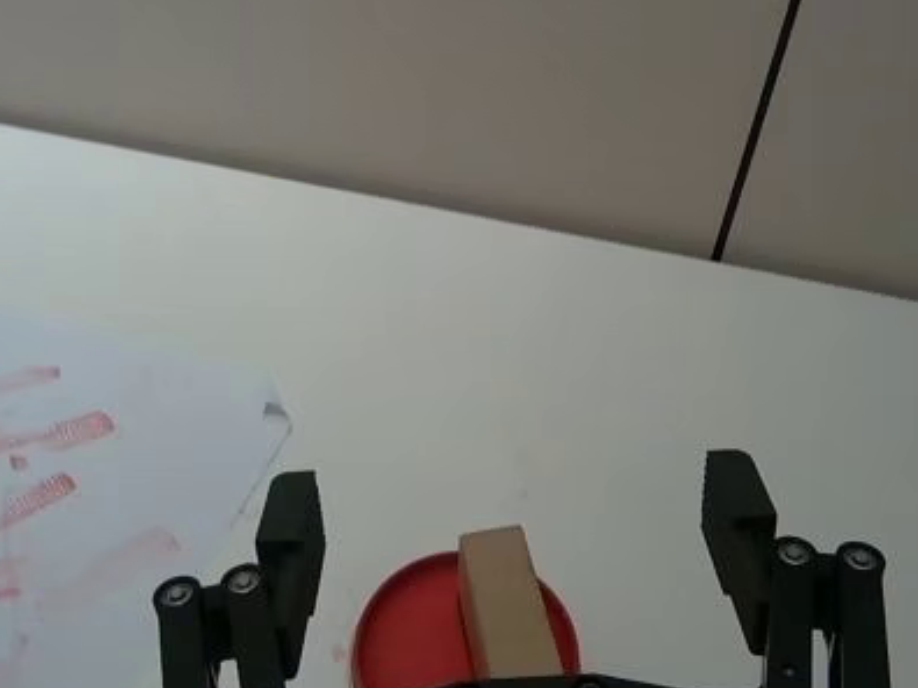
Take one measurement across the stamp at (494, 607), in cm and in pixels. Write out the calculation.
Physical size ~ 2.2 cm
Endpoints: (464, 615), (541, 597)
Apparent size = sqrt((541 - 464)**2 + (615 - 597)**2) = 79 px
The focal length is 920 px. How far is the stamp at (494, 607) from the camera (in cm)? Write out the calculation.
Depth = focal length * physical size / apparent size = 920 * 2.2 / 79 = 25.6 cm
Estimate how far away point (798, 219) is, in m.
0.45
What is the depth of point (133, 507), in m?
0.29
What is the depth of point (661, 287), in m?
0.42
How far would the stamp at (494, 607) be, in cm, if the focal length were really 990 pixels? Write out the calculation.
Depth = focal length * physical size / apparent size = 990 * 2.2 / 79 = 27.6 cm
